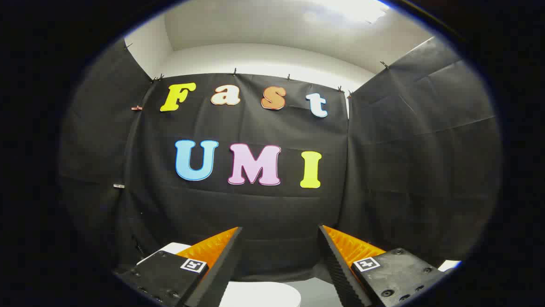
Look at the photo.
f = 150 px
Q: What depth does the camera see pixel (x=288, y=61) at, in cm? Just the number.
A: 145
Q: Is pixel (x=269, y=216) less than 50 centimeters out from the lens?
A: no
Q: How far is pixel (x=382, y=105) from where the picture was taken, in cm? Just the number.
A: 88
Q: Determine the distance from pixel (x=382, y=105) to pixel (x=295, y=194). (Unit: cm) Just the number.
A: 102
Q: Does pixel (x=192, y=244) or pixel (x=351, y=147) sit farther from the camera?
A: pixel (x=351, y=147)
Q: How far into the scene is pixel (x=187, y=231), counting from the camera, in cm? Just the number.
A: 82
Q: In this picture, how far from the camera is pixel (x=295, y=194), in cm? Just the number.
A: 104
